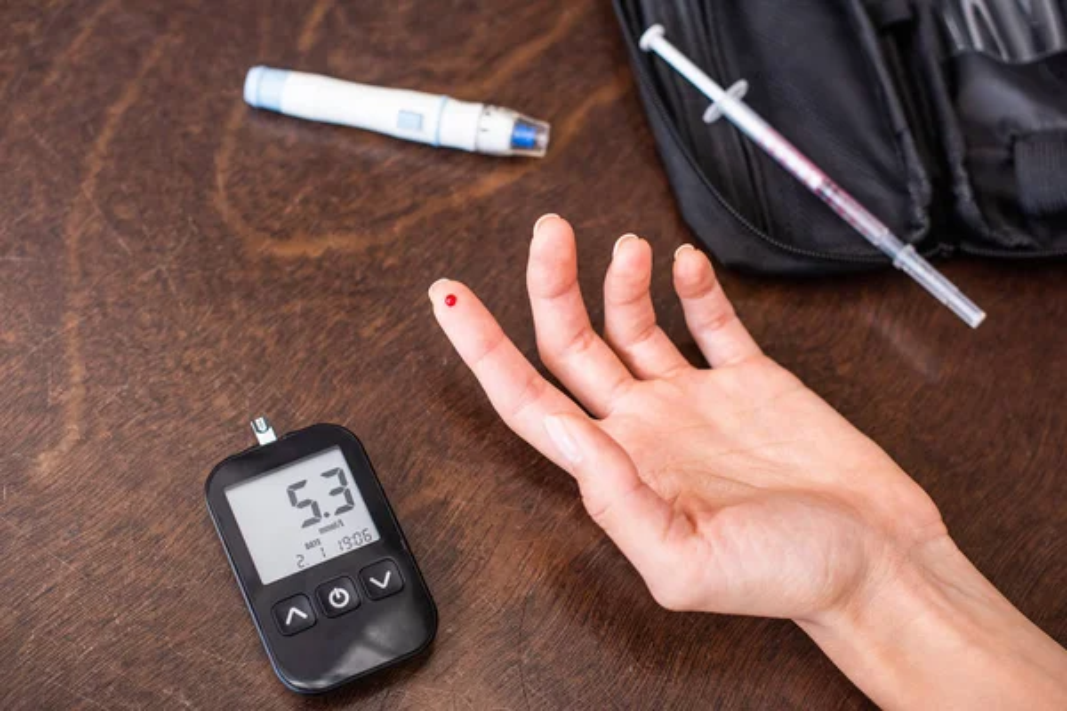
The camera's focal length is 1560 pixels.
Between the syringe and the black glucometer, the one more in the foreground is the black glucometer.
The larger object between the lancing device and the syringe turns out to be the syringe.
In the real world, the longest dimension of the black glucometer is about 0.082 metres.
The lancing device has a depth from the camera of 0.551 metres.
